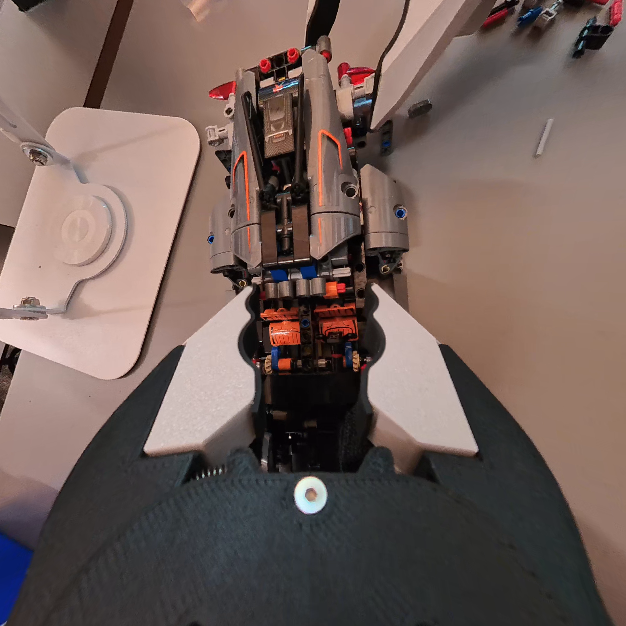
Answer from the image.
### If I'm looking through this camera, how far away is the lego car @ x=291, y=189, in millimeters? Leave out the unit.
124

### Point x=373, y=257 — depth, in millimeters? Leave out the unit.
152

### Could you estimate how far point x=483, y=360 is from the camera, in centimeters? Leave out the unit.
16.4

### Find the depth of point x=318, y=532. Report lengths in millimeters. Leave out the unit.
45

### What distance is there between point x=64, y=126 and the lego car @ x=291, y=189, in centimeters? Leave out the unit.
27.9

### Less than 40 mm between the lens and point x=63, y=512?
No

